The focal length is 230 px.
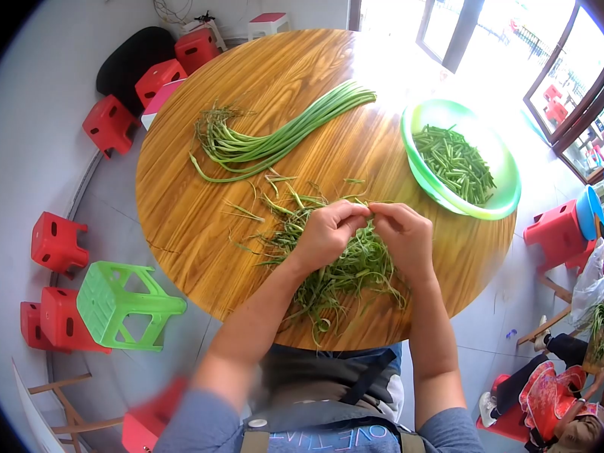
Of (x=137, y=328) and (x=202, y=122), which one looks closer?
(x=202, y=122)

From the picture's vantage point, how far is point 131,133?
1.30m

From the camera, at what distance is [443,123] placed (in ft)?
1.46

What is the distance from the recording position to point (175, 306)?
0.86m

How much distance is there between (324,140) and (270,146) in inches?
4.54

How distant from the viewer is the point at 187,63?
1.45 metres

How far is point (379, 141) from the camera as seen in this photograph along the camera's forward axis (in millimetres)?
458

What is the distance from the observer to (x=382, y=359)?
0.45 meters

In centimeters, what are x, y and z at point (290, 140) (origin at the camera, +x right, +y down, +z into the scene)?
(-2.4, -17.8, 45.7)

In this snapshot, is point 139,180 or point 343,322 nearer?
point 343,322

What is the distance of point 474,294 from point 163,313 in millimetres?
1094

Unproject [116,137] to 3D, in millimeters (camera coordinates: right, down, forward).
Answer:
(-1343, -650, 1176)

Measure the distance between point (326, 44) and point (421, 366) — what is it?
3.088ft

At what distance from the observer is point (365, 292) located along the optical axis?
0.36 m

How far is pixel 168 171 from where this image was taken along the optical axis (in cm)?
47.2

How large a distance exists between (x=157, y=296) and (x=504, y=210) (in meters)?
1.14

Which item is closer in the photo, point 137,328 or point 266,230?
point 266,230

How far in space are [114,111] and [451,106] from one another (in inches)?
74.60

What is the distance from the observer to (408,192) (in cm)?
41.6

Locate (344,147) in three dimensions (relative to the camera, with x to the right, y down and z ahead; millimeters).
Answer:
(88, -165, 458)

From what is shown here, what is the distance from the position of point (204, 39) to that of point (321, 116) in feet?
5.57

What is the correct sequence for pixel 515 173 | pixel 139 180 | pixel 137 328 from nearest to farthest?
1. pixel 515 173
2. pixel 139 180
3. pixel 137 328

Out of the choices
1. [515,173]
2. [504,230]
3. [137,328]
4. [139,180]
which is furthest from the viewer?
[137,328]
